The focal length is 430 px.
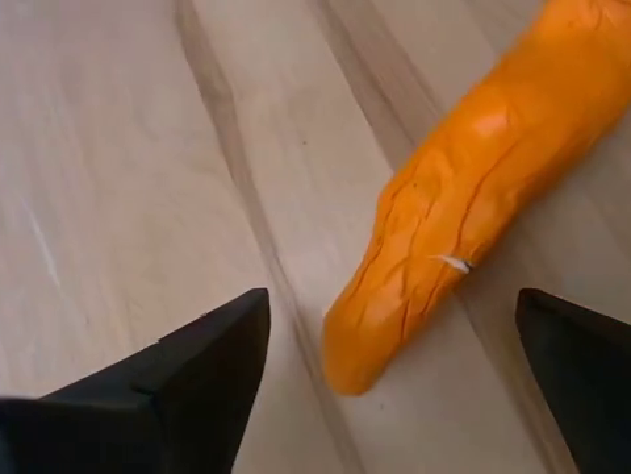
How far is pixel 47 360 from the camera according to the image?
0.139m

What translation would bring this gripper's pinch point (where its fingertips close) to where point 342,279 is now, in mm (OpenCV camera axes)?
(-13, -8, 16)

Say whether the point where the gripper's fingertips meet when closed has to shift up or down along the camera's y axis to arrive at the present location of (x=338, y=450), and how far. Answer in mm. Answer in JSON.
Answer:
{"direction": "down", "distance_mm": 36}

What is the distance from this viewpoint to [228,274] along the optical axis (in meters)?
0.133

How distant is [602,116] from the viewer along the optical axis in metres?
0.094

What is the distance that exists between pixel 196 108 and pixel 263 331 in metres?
0.089

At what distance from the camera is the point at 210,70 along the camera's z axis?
0.156 metres

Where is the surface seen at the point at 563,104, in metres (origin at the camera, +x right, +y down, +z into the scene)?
(0.056, -0.030, 0.091)

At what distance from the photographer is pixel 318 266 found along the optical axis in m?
0.127

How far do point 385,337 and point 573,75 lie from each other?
0.244ft

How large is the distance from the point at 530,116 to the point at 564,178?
0.036 m

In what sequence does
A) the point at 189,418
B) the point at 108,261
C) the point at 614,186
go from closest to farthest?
the point at 189,418
the point at 614,186
the point at 108,261

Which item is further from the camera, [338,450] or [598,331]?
[338,450]

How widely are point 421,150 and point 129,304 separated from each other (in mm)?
100

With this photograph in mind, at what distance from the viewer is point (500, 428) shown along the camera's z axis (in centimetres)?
10.3

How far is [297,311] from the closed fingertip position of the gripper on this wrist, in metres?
0.031

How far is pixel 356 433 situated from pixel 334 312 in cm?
3.4

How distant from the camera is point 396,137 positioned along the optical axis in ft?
0.434

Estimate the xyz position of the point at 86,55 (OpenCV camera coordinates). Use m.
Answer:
(-0.087, -0.069, 0.172)

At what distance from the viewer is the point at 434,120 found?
13.1 cm

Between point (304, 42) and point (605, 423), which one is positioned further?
point (304, 42)

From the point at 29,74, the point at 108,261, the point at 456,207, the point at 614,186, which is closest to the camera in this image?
the point at 456,207

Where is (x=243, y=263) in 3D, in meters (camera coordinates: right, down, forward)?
(-0.021, 0.008, 0.132)

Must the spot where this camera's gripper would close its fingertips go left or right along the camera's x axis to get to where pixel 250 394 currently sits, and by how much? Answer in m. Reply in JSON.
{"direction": "left", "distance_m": 0.035}

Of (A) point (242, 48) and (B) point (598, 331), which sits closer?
(B) point (598, 331)

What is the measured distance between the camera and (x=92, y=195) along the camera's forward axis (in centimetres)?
15.3
